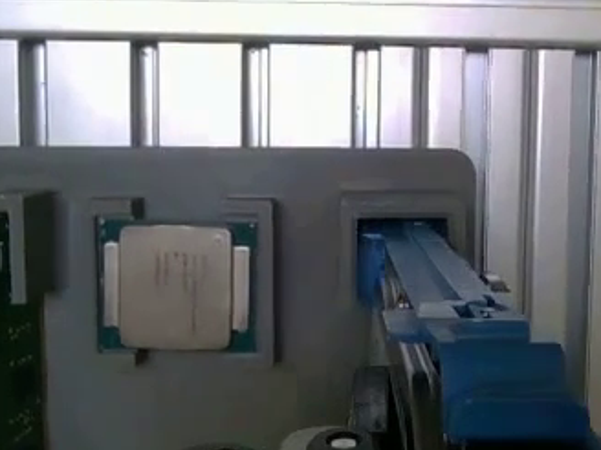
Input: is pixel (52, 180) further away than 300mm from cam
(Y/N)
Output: N
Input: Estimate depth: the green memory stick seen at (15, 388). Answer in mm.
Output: I'd estimate 259mm.
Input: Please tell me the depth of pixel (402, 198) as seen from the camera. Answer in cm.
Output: Its depth is about 23.9cm.
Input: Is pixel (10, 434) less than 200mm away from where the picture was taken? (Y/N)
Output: N
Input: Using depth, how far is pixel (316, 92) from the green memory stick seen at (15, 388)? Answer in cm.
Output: Best guess: 14.4cm.
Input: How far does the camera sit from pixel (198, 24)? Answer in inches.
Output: Its depth is about 10.1in.
